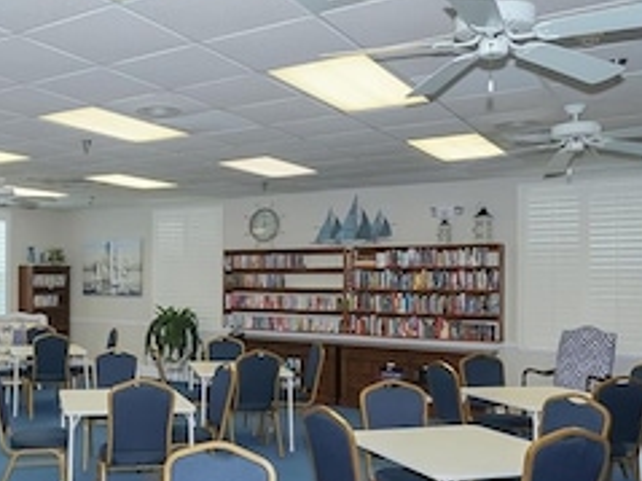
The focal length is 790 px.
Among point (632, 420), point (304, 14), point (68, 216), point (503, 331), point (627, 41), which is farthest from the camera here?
point (68, 216)

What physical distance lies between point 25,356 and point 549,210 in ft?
20.2

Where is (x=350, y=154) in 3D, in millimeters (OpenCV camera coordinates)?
(220, -813, 7790)

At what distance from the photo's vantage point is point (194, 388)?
7.50 meters

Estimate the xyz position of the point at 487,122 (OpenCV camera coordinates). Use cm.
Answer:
(119, -88, 641)

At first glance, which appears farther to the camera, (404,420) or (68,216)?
(68,216)

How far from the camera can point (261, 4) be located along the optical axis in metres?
3.59

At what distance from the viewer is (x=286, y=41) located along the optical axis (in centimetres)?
415

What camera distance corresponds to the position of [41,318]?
11.1 metres

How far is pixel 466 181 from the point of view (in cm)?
988

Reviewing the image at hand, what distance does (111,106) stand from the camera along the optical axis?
5.32 meters

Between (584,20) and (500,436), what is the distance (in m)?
2.24

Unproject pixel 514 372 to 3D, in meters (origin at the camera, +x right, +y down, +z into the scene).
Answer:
(2.12, 1.54, 9.66)

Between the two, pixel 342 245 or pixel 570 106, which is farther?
pixel 342 245

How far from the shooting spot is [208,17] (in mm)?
3710

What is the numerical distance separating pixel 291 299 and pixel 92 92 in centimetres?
634

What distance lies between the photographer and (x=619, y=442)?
5569 millimetres

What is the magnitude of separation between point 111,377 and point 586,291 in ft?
17.3

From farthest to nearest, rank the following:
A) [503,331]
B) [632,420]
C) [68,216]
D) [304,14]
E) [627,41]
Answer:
[68,216], [503,331], [632,420], [627,41], [304,14]

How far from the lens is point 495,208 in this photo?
977 centimetres

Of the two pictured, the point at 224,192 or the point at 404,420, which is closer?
the point at 404,420

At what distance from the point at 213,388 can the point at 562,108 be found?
331 cm

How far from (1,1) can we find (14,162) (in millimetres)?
4572
